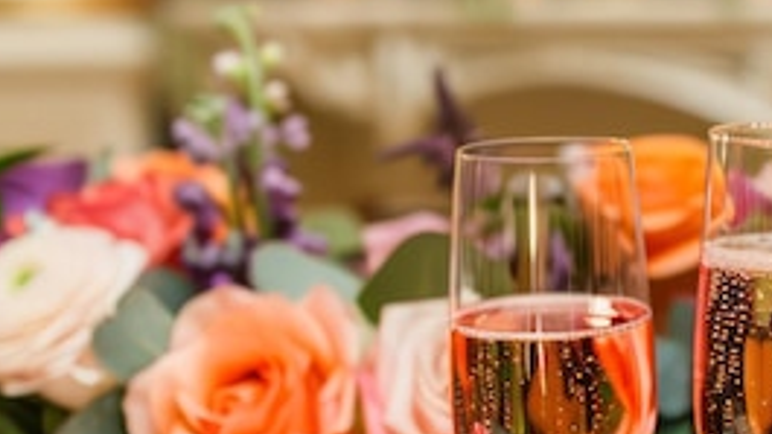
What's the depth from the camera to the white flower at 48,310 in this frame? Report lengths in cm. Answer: The camera is 80.5 cm from the white flower at 48,310.
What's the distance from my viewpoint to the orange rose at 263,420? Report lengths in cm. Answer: The orange rose at 263,420 sits about 78.4 cm away.
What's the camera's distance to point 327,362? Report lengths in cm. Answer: Close to 79.6 cm.
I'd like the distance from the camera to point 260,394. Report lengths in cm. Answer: Around 79.4 cm.
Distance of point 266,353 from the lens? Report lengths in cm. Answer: The depth is 79.8 cm.
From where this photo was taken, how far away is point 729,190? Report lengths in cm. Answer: Approximately 72.2 cm.
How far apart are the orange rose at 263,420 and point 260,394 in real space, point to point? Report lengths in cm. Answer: Roughly 1.2 cm.
